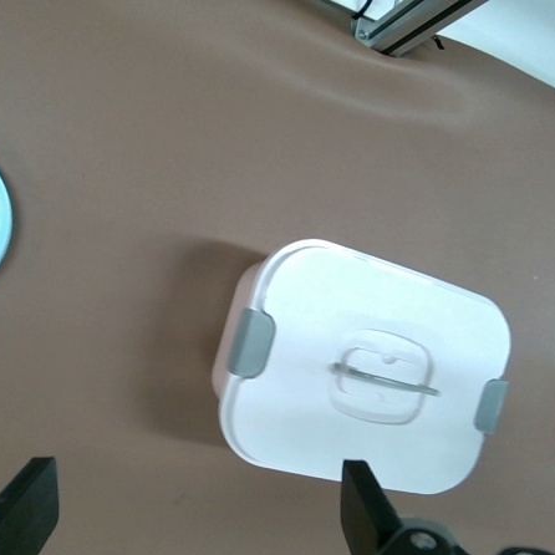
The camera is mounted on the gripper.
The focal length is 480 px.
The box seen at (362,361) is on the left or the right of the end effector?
Hmm, right.
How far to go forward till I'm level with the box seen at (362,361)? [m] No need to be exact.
The box seen at (362,361): 0.34 metres.
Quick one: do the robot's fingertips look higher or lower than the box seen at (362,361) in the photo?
The robot's fingertips are lower in the photo.
